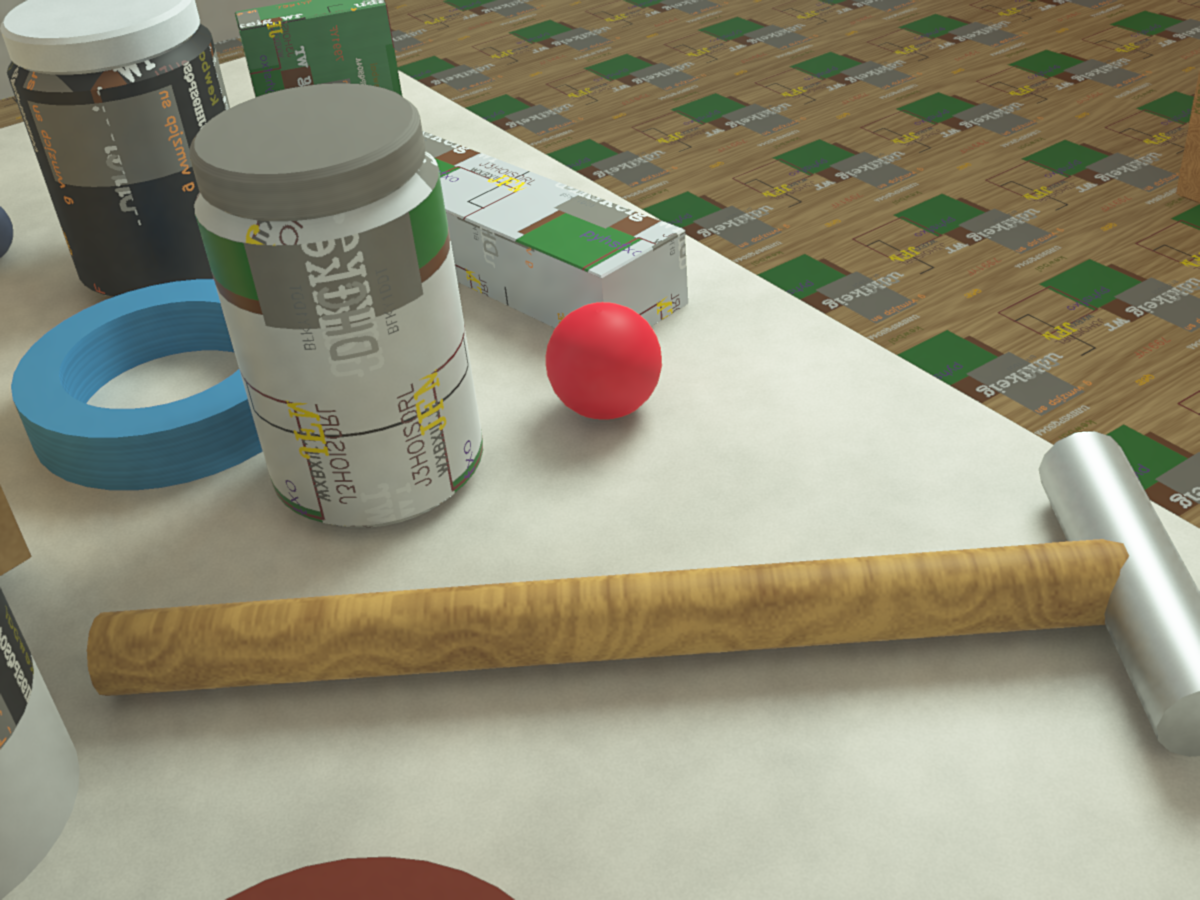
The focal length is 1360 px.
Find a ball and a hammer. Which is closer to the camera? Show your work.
Ball: pixel (603, 361), depth ≈ 47.6 cm
Hammer: pixel (721, 609), depth ≈ 38.8 cm
Depths: 38.8 < 47.6
Answer: hammer
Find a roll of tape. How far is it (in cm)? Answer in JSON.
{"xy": [135, 434], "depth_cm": 47.9}
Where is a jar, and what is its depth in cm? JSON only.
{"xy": [118, 130], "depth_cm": 55.0}
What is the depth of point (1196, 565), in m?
0.418
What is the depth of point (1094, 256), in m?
1.861
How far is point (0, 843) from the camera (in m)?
0.348
